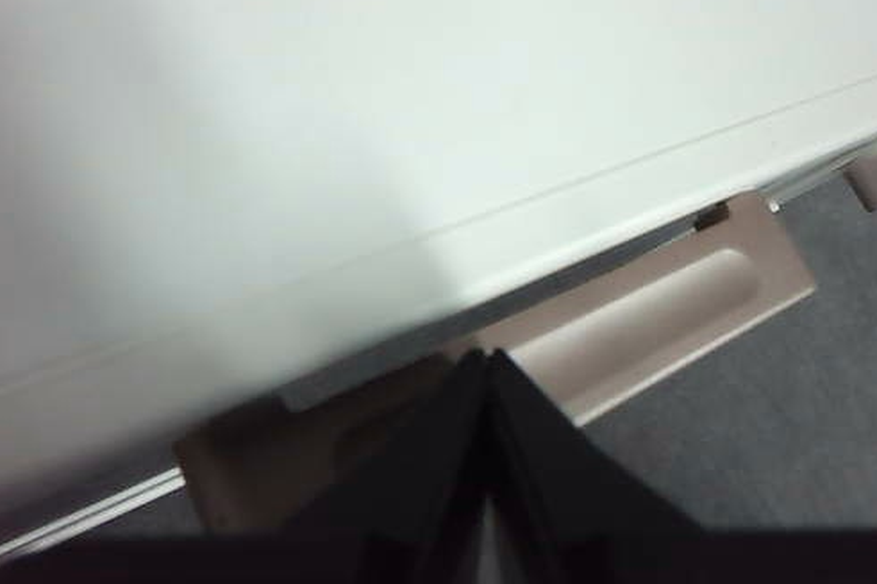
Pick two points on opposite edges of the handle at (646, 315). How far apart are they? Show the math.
True size ≈ 2.4 cm
Edges: (621, 266), (675, 371)
Apparent size = √((675 − 621)² + (371 − 266)²) = 118 px
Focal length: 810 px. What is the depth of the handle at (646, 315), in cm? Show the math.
Depth = focal length × true size ÷ apparent size = 810 × 2.4 ÷ 118 = 16.5 cm
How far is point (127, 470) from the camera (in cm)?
13.8
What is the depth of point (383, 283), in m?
0.134
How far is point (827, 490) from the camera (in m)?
0.408
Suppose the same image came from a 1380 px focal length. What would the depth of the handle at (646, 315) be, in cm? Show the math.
Depth = focal length × true size ÷ apparent size = 1380 × 2.4 ÷ 118 = 28.1 cm
